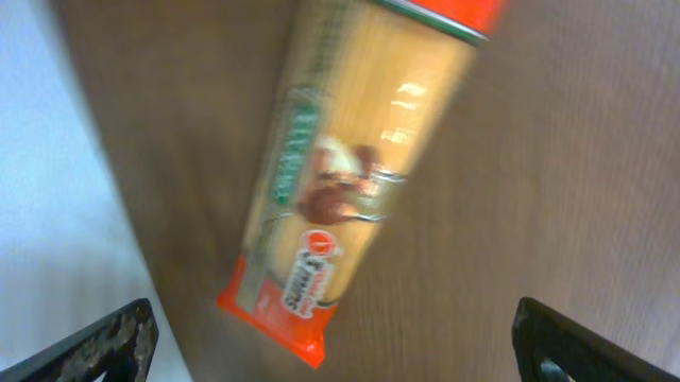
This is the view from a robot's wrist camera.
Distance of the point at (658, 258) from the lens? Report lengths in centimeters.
18.2 cm.
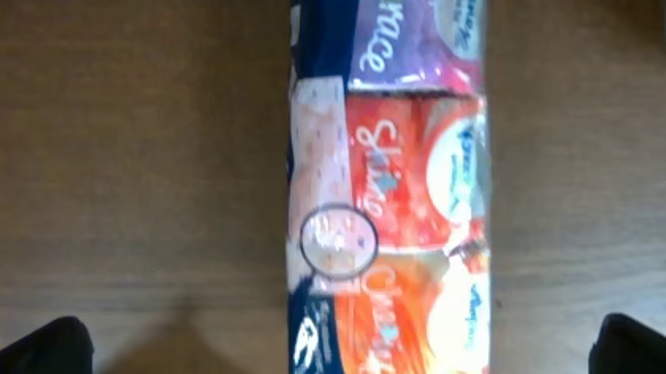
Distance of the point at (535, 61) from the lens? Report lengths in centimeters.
21.4 cm.
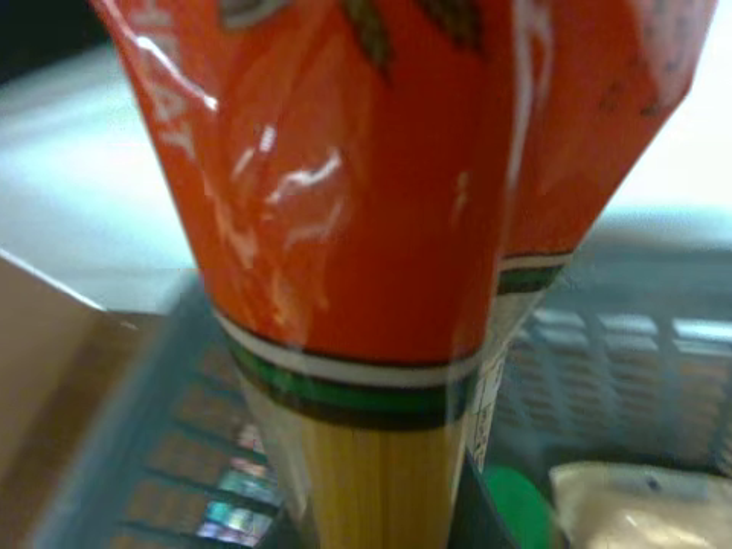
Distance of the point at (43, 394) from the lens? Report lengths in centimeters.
88.2 cm.
